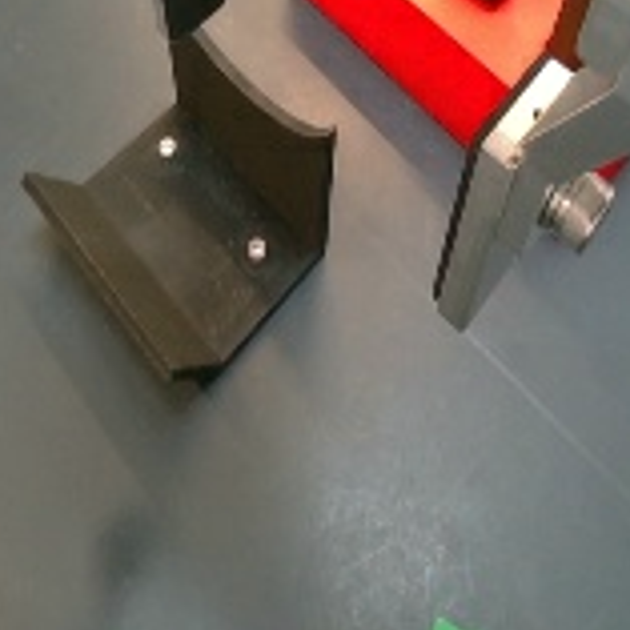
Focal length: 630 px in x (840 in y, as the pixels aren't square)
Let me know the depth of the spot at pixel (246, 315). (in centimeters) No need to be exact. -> 32 cm
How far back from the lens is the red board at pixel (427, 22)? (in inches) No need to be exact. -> 14 in
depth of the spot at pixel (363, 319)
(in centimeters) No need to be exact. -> 33 cm
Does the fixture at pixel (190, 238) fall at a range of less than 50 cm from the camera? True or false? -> true
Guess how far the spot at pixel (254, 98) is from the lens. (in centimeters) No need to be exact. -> 31 cm
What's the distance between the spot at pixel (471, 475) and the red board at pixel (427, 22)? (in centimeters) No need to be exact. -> 19 cm
